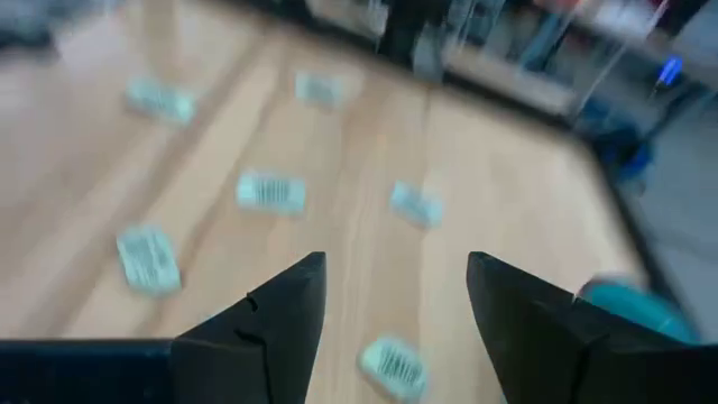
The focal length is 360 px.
the loose packets at (269, 191) distance from viewpoint:
335mm
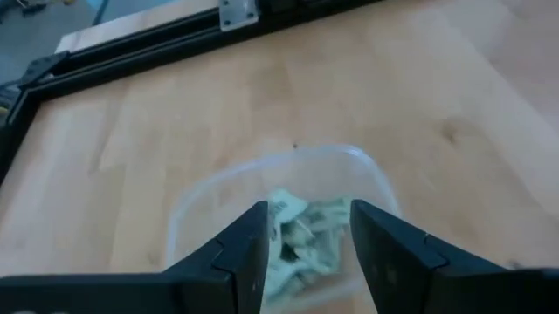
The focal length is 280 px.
the bin at (201, 188) distance from viewpoint:
231mm
